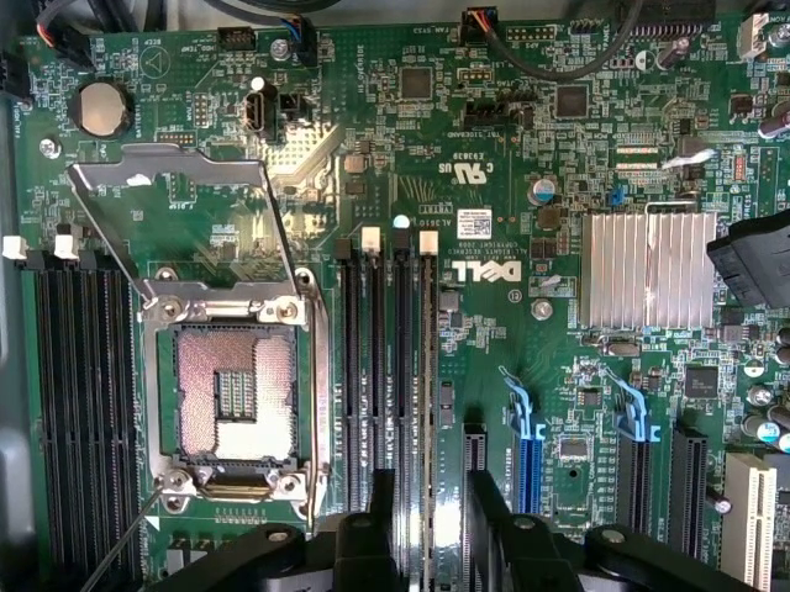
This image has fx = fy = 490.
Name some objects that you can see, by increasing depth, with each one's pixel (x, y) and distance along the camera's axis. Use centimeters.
black plastic connector: [753, 260], 12.0 cm
black plastic connector: [470, 31], 17.3 cm
white expansion slot: [749, 481], 17.4 cm
black plastic connector: [305, 48], 17.5 cm
silver heatsink: [640, 270], 17.5 cm
black plastic connector: [70, 46], 18.1 cm
black memory slot: [428, 264], 18.2 cm
black memory slot: [688, 487], 18.3 cm
black plastic connector: [228, 38], 18.5 cm
blue expansion slot: [530, 459], 18.6 cm
black memory slot: [635, 474], 18.6 cm
black memory slot: [375, 268], 18.8 cm
green motherboard: [515, 278], 18.8 cm
black memory slot: [351, 271], 18.9 cm
black memory slot: [474, 459], 18.9 cm
black memory slot: [403, 373], 19.0 cm
black memory slot: [85, 359], 19.9 cm

